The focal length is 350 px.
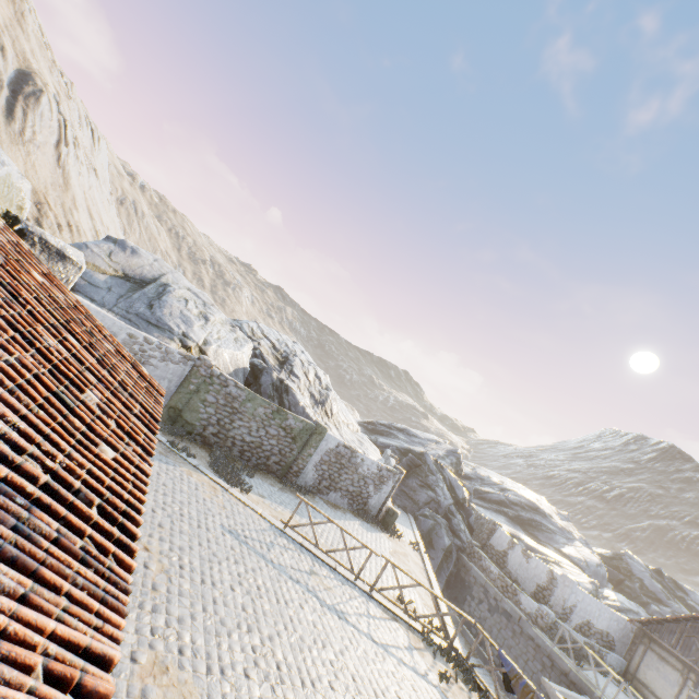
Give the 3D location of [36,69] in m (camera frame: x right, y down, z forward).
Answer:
(-28.99, -25.95, 32.38)

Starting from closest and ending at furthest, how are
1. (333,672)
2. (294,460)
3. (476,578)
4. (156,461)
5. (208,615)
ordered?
(208,615) → (333,672) → (156,461) → (294,460) → (476,578)

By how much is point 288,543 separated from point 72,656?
1083 cm

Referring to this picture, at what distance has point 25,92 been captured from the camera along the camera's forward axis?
94.4 feet

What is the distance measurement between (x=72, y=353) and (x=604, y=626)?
28.6 meters

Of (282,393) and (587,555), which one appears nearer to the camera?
(282,393)

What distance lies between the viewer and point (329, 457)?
699 inches

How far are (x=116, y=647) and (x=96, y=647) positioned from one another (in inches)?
6.4

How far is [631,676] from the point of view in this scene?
19078 millimetres

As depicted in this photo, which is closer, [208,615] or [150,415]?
[150,415]

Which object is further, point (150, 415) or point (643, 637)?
point (643, 637)

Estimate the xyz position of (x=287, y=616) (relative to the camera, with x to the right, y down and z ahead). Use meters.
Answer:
(-1.45, 6.26, 8.20)

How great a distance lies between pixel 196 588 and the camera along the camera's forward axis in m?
7.34

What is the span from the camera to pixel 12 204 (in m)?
12.8

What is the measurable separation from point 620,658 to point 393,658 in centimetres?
1989

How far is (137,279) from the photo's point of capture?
17141mm

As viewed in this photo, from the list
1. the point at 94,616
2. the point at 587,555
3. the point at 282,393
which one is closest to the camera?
the point at 94,616

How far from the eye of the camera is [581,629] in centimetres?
1972

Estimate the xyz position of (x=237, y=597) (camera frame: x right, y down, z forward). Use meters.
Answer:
(-2.49, 5.53, 7.79)

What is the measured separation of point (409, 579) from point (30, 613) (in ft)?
52.4

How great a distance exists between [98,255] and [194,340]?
6.06m

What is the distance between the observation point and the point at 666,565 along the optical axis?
251 feet

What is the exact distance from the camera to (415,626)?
1123 centimetres
